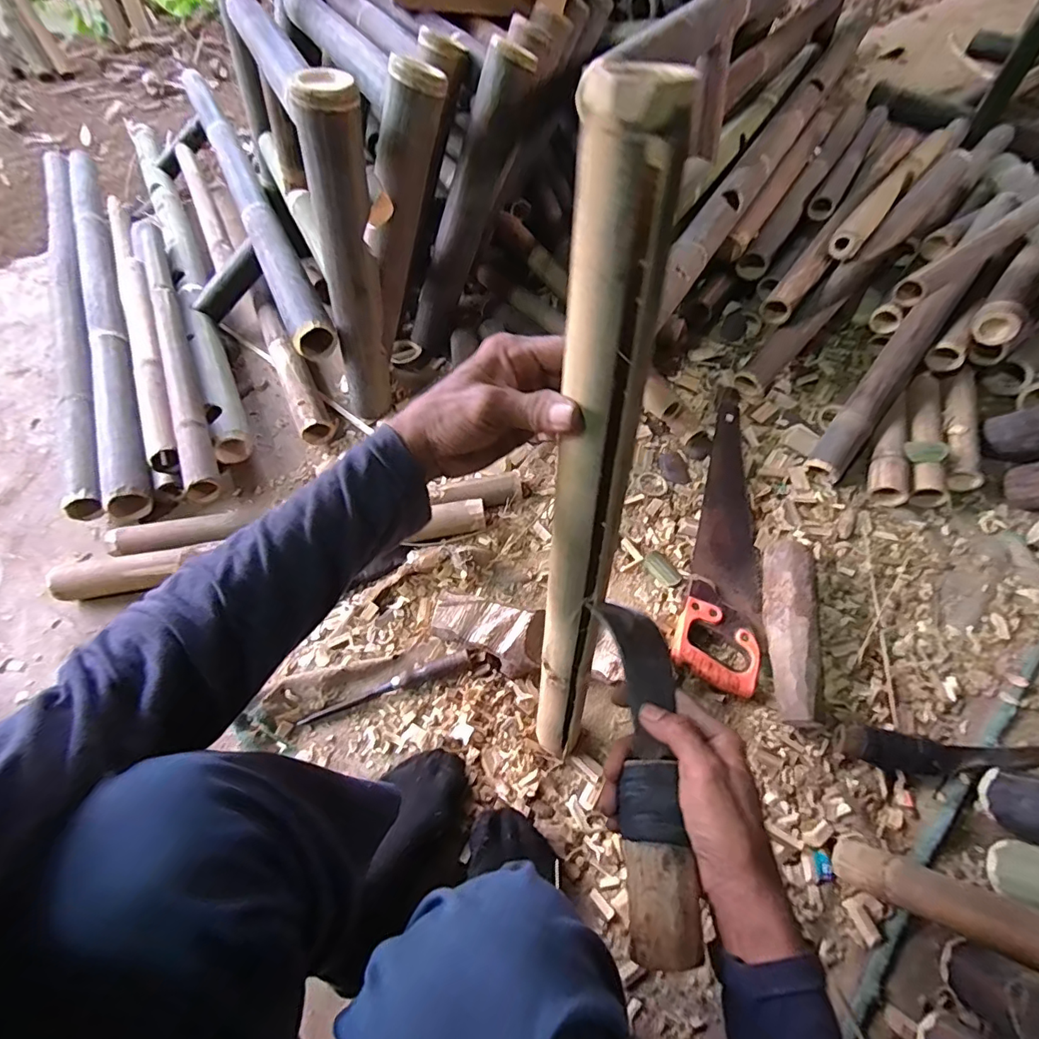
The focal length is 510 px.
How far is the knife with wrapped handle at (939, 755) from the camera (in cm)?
63.1
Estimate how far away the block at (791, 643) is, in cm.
70.3
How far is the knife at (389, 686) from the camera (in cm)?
68.9
